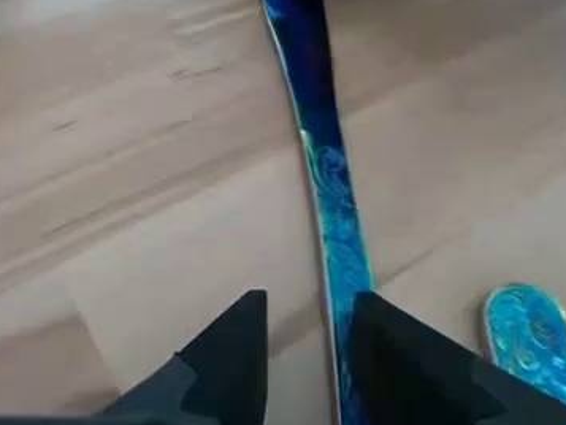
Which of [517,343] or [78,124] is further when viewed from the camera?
[78,124]

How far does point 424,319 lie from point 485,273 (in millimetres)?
21

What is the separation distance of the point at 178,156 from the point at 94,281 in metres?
0.04

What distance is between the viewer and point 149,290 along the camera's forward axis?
0.12m

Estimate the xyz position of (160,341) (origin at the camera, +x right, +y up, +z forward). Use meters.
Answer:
(-0.026, -0.028, 0.110)

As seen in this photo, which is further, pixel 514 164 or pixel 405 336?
pixel 514 164

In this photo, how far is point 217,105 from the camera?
142 millimetres

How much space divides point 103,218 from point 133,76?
0.147 ft

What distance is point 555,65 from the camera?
0.532ft

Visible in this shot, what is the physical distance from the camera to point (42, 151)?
0.425ft

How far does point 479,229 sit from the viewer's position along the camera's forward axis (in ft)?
0.43

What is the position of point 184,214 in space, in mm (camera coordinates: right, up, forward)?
(-24, -1, 125)

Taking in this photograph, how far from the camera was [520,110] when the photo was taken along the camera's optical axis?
15.2 cm

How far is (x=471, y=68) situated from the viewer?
15.8 cm

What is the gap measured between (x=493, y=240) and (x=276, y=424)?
0.228 feet

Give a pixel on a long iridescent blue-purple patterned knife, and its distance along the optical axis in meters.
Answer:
(327, 221), 0.127 meters

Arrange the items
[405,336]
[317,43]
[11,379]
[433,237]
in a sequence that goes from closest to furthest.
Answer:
[405,336]
[11,379]
[433,237]
[317,43]

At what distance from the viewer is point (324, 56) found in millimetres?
154
